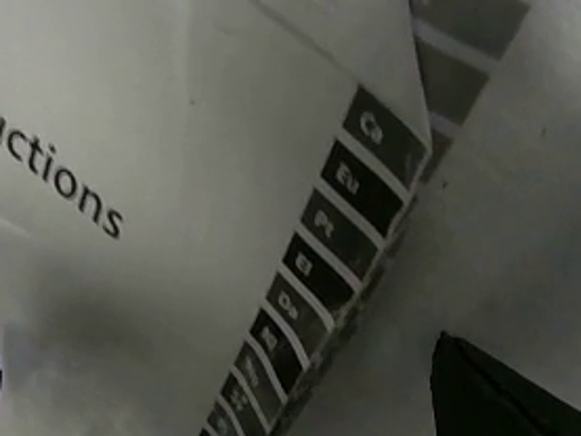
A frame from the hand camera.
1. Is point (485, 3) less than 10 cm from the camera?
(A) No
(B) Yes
B
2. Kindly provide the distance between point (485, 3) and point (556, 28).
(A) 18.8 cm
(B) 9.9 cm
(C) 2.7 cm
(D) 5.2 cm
D
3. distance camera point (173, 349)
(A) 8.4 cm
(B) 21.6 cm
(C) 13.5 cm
C
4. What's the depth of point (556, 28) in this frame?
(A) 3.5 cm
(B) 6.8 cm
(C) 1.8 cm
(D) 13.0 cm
D
